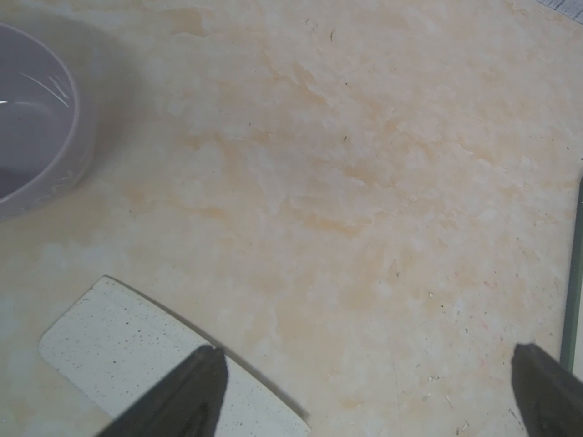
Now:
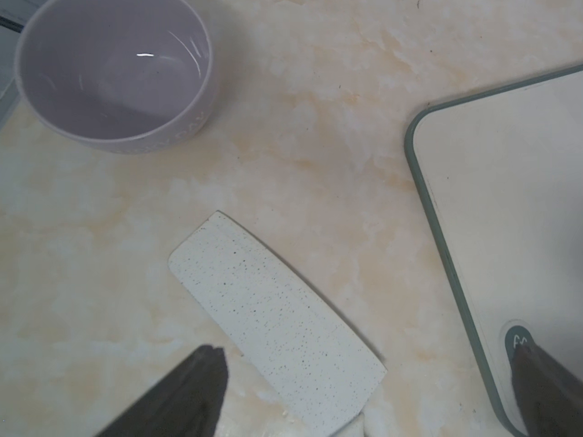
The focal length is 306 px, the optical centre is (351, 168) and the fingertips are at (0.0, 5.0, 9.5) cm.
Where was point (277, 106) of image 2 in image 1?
[177, 150]
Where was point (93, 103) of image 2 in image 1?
out of view
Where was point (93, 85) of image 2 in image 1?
out of view
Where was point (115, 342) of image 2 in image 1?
out of view
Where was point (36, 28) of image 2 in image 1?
out of view
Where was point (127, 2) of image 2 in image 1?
out of view
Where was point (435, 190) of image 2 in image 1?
[356, 227]
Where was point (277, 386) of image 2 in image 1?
out of view
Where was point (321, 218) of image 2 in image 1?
[232, 270]
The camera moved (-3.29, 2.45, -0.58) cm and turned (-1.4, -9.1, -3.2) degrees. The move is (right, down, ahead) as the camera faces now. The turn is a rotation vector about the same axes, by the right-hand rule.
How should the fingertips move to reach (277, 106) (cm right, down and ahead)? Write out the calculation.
In image 1: (177, 150)
Lens distortion: small
With the camera's turn undone = (177, 150) rotated by (1.4, 9.1, 3.2) degrees = (238, 136)
Disparity in x = 238 - 277 = -39 px
Pixels from centre = 238 - 351 = -113 px
Depth = (focal length * move right - pixels from centre * move ahead) / disparity = (306 * (-3.29) - (-113) * (-0.58)) / (-39) = (-1006.74 - 65.54) / (-39) = -1072.28 / (-39) = 27.5 cm
Right of the camera ~ -6.7 cm
Down from the camera ~ -5.2 cm
From the fingertips = (right, down, depth) - fingertips = (-6.7, -5.2, 27.5) - (0.0, 5.0, 9.5) = (-6.7, -10.2, 18.0) cm
Would the fingertips close on that exact spot? no
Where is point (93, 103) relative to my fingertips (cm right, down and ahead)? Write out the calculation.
In image 1: out of view, so can't triangulate
Depth by eye ~ 23.2 cm
Right of the camera ~ -19.6 cm
Down from the camera ~ -4.6 cm
From the fingertips = (right, down, depth) - fingertips = (-19.6, -4.6, 23.2) - (0.0, 5.0, 9.5) = (-19.6, -9.6, 13.7) cm
Would the fingertips close on that exact spot? no
